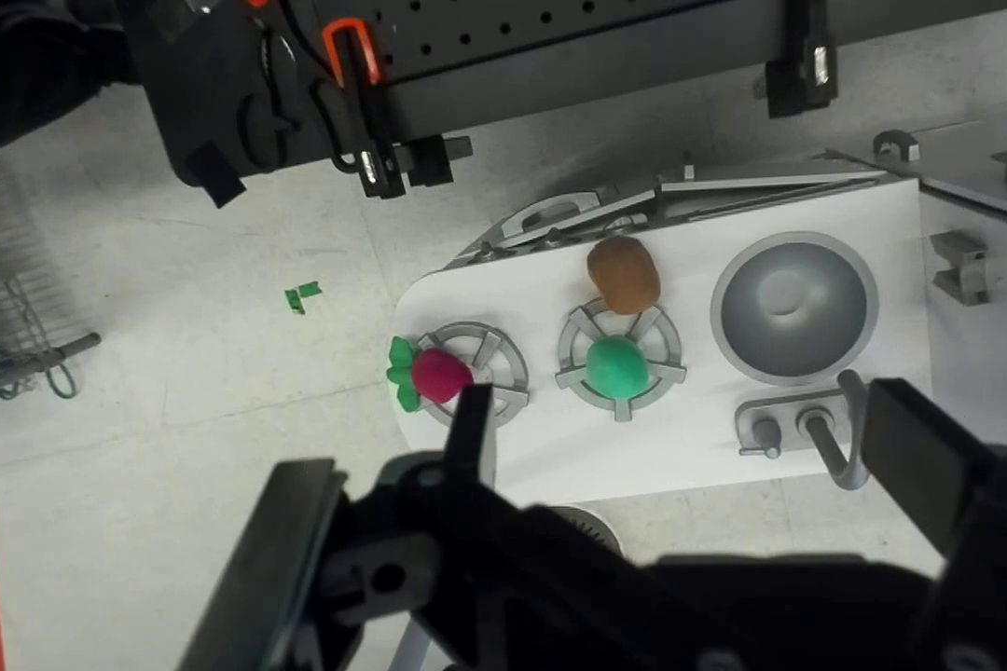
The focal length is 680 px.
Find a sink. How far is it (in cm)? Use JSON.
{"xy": [722, 307], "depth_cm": 69.3}
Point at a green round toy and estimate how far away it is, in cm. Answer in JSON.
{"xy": [618, 369], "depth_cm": 65.3}
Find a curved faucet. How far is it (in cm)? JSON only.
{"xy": [832, 446], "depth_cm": 63.6}
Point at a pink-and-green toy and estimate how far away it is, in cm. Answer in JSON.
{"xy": [440, 375], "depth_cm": 72.3}
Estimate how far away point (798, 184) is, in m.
0.75
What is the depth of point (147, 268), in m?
1.34
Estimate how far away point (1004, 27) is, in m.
0.98
